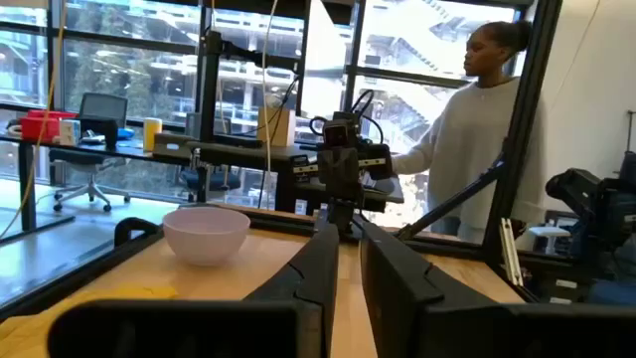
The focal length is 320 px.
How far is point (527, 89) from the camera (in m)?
0.664
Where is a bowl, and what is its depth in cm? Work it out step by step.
Pixel: (204, 244)
Opposite edges: (165, 236), (245, 236)
Span in pixels = 245 - 165 = 80 px
True span: about 13.4 cm
Distance from the camera = focal length * true span / span in pixels = 320 * 13.4 / 80 = 53.6 cm
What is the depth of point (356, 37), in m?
2.890
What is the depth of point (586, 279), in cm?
73.6
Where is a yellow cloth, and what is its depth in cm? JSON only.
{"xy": [23, 329], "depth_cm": 33.7}
